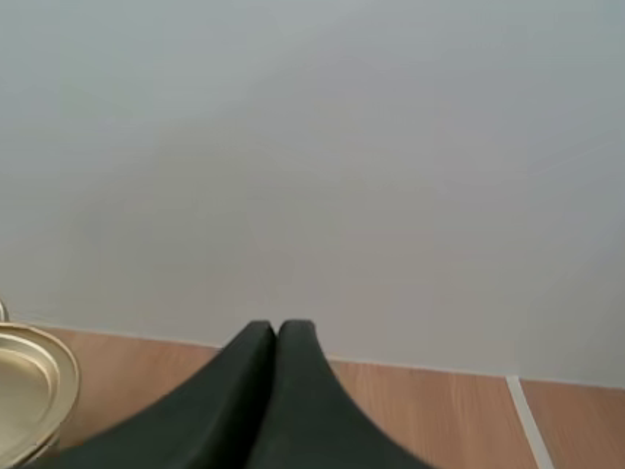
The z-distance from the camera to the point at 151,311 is 0.54 m.
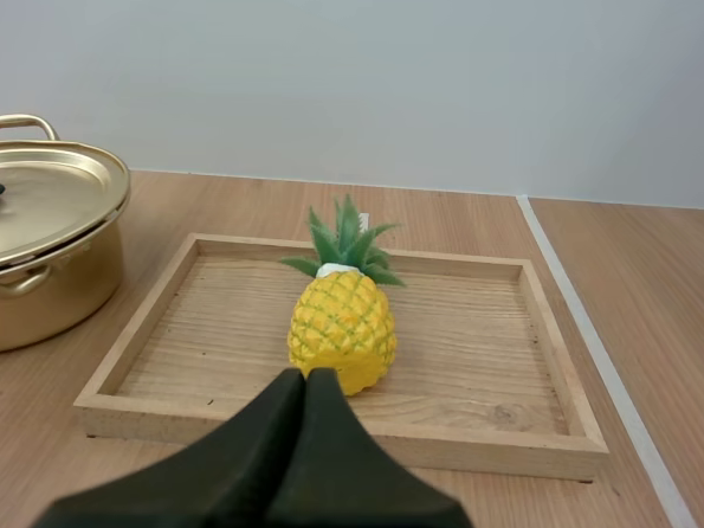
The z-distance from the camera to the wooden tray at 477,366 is 0.28 m.
